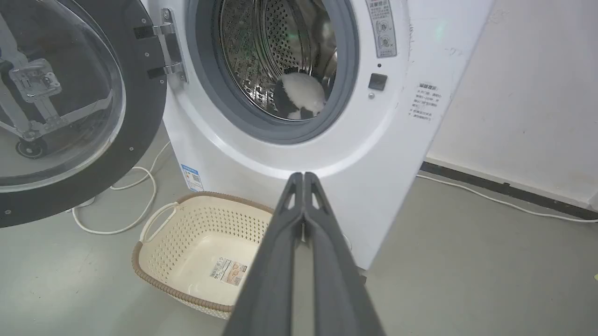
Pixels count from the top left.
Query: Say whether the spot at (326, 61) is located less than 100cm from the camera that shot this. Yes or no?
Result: yes
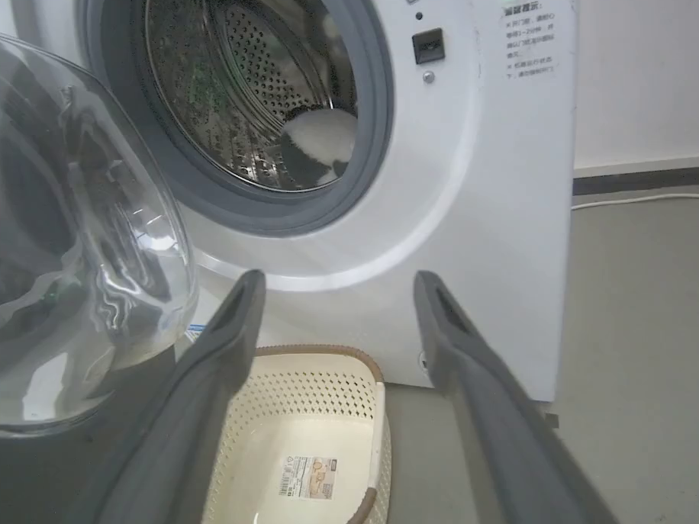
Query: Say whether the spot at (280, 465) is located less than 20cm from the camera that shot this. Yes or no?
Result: no
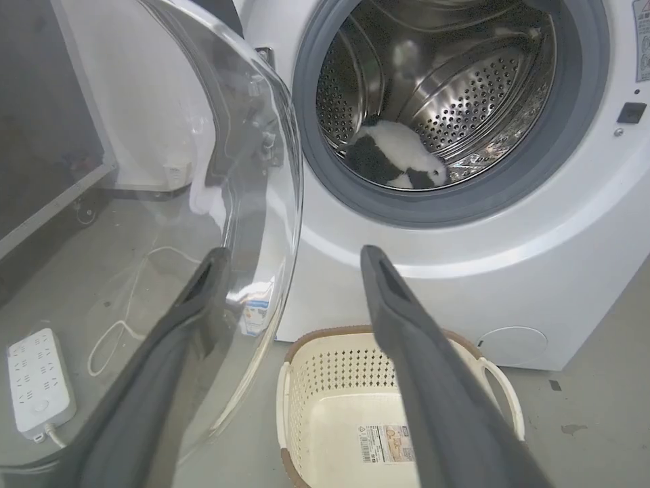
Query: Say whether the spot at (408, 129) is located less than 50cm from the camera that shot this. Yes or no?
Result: no
